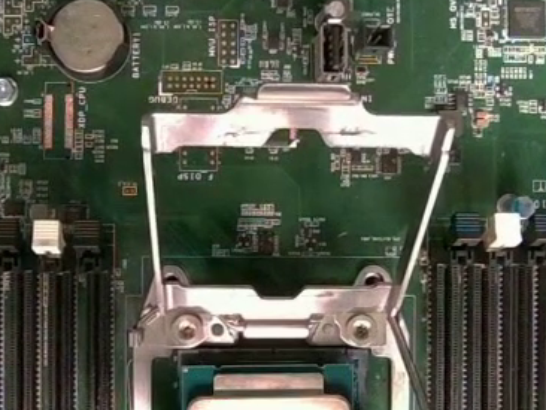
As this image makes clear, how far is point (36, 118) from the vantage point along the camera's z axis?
0.16 meters

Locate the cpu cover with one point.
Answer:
(297, 128)

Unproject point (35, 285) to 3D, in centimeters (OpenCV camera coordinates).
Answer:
(-6.4, 2.2, 15.3)

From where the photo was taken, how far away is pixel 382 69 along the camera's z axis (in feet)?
0.55

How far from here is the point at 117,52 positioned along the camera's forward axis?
157 mm

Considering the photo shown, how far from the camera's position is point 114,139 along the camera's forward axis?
161 mm

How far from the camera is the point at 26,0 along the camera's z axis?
0.529ft

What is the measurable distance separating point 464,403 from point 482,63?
0.10 meters

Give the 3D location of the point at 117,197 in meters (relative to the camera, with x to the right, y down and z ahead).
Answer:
(-0.043, -0.002, 0.161)

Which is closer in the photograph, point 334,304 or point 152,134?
point 152,134

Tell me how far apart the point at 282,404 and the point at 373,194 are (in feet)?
0.20

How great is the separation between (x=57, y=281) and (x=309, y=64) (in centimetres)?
9.1

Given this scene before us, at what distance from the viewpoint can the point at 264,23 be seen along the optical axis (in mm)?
167

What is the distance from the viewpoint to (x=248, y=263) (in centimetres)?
16.3

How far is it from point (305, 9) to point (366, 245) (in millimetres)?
68

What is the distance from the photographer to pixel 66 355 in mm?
154

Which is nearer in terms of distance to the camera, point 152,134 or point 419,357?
point 152,134
